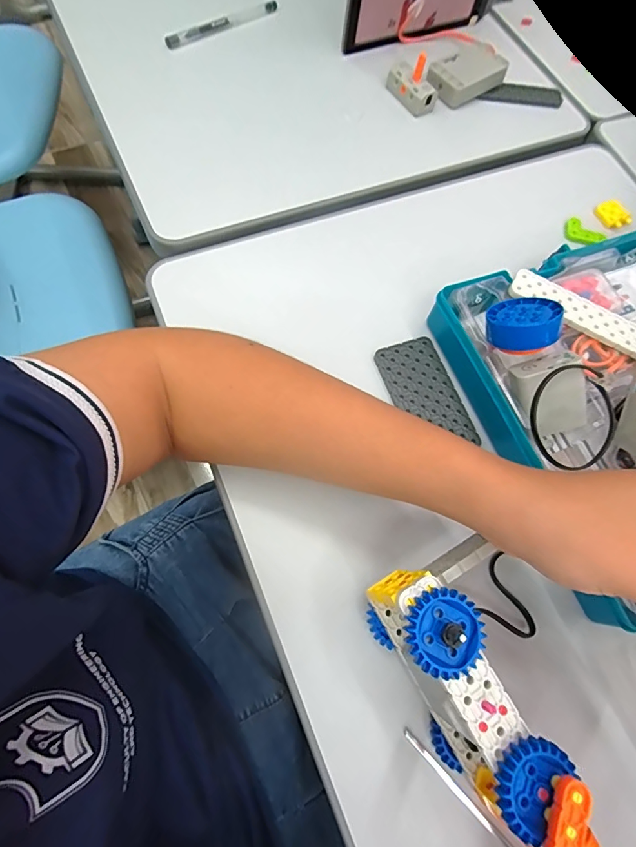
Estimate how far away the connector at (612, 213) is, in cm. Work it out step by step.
Endpoints: (602, 202), (622, 227)
Actual span ≈ 3.2 cm
Apparent span = √((622 − 602)² + (227 − 202)²) = 32 px
Focal length ≈ 430 px
Depth = focal length × actual span ÷ apparent span = 430 × 3.2 ÷ 32 = 43.0 cm
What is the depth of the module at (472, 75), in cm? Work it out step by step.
Endpoints: (438, 97), (502, 57)
Actual span ≈ 8.4 cm
Apparent span = √((502 − 438)² + (97 − 57)²) = 75 px
Depth = focal length × actual span ÷ apparent span = 430 × 8.4 ÷ 75 = 48.2 cm
